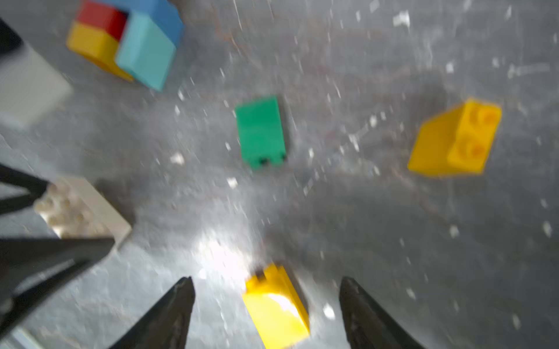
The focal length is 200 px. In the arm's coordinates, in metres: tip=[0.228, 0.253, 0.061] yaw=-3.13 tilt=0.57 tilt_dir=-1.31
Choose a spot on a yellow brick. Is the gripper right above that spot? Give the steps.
Yellow brick: at (455, 137)
Going straight down, the gripper lands at: (281, 253)
Gap right in the image ≈ 0.095 m
Gap up in the image ≈ 0.070 m
Image right, in the arm's axes = (cos(yaw), sin(yaw)) = (cos(-3.13), sin(-3.13)) = (-1.000, -0.012)
Image up, in the arm's axes = (-sin(yaw), cos(yaw)) = (0.012, -1.000)
Move = gap right · image right + gap up · image up = 0.095 · (-1.000, -0.012) + 0.070 · (0.012, -1.000) = (-0.094, -0.071) m
Target = tip + move = (0.228, 0.253) + (-0.094, -0.071) = (0.134, 0.182) m
Length of the move = √((-0.094)² + (-0.071)²) = 0.118 m
Lined up (within 0.02 m)? 0.118 ≥ 0.02, so no
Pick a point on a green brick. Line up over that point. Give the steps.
Green brick: at (259, 121)
Going straight down, the gripper lands at: (281, 253)
Gap right in the image ≈ -0.014 m
Gap up in the image ≈ 0.089 m
Image right, in the arm's axes = (cos(yaw), sin(yaw)) = (cos(-3.13), sin(-3.13)) = (-1.000, -0.012)
Image up, in the arm's axes = (-sin(yaw), cos(yaw)) = (0.012, -1.000)
Move = gap right · image right + gap up · image up = -0.014 · (-1.000, -0.012) + 0.089 · (0.012, -1.000) = (0.015, -0.089) m
Target = tip + move = (0.228, 0.253) + (0.015, -0.089) = (0.243, 0.164) m
Length of the move = √(0.015² + (-0.089)²) = 0.090 m
Lined up to begin with (within 0.02 m)? 0.090 ≥ 0.02, so no
